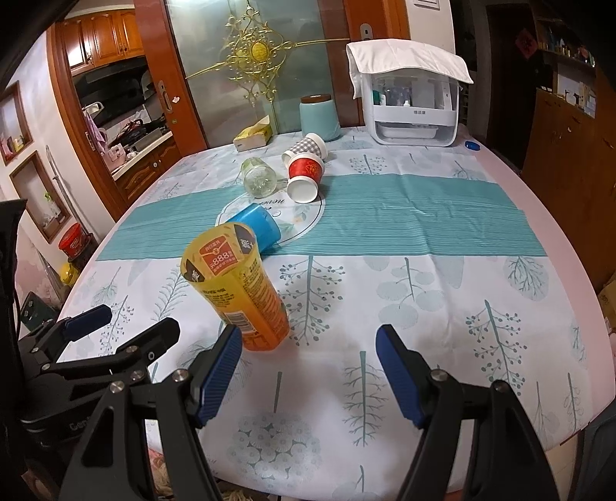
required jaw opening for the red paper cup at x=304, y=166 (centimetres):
5.3
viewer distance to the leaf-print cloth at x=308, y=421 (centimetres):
18.1
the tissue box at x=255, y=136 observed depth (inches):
24.9
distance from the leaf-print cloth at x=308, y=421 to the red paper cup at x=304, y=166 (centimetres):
37.0
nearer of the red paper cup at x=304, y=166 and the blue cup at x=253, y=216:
blue cup
